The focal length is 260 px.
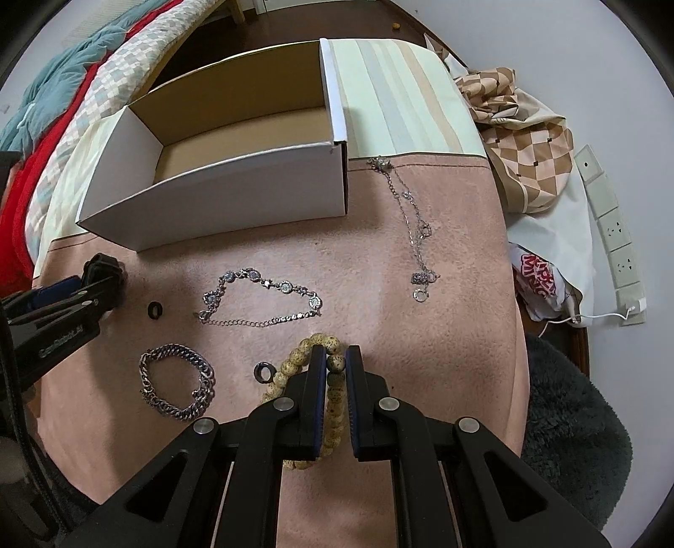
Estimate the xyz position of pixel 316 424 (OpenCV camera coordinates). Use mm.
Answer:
(-6, 41, 70)

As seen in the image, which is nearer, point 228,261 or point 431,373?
point 431,373

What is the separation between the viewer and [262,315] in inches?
6.12

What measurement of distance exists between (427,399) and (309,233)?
0.127 metres

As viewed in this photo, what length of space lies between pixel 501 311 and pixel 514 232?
0.478m

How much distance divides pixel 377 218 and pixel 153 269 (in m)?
0.173

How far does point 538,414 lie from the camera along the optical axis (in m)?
0.164

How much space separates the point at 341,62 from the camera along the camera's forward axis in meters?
0.202

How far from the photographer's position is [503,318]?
0.146 meters

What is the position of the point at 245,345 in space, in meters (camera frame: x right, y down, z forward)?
(-0.056, 0.036, 0.152)

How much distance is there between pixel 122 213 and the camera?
115mm

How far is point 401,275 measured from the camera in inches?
6.12

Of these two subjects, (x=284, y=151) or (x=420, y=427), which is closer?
(x=420, y=427)

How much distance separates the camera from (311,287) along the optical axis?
0.515 ft

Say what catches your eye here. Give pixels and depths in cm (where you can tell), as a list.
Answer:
- printed bag [544,278]: 40.2 cm
- thin necklace [415,228]
- dark shaggy rug [581,422]
- chunky chain bracelet [177,379]
- checked fabric [526,138]: 41.3 cm
- open white box [218,189]: 11.9 cm

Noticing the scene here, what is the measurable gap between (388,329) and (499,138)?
625 millimetres

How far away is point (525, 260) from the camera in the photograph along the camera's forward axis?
453 millimetres
